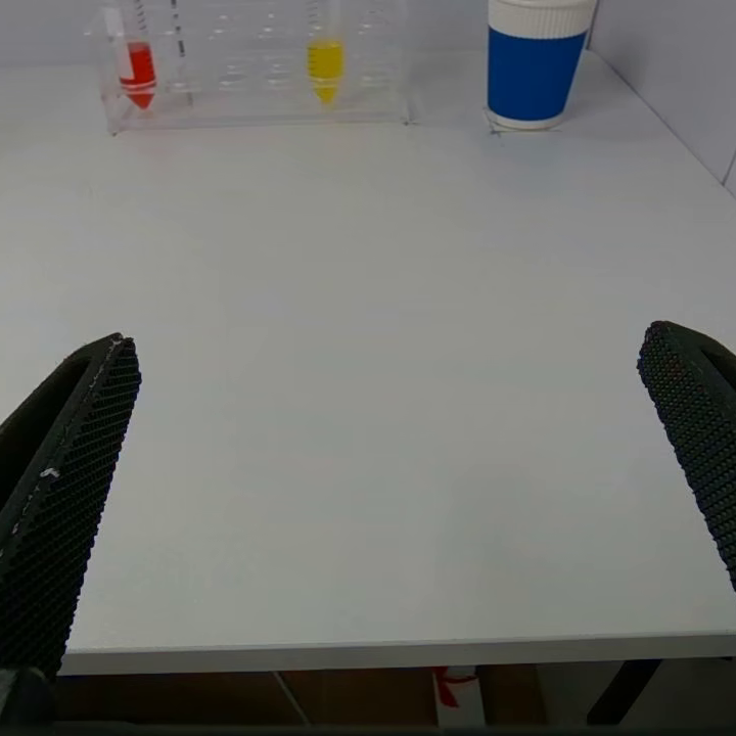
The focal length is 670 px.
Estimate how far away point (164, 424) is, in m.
0.286
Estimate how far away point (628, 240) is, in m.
0.384
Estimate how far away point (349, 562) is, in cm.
23.6
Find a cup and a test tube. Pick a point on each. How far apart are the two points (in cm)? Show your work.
Cup: at (531, 105), depth ≈ 48.3 cm
Test tube: at (321, 54), depth ≈ 49.7 cm
Gap in the image plane ≈ 15.9 cm
Depth gap = 49.7 - 48.3 = 1.4 cm
Straight-line distance = √(gap in the image plane² + depth gap²) = √(15.9² + 1.4²) = 16.0 cm
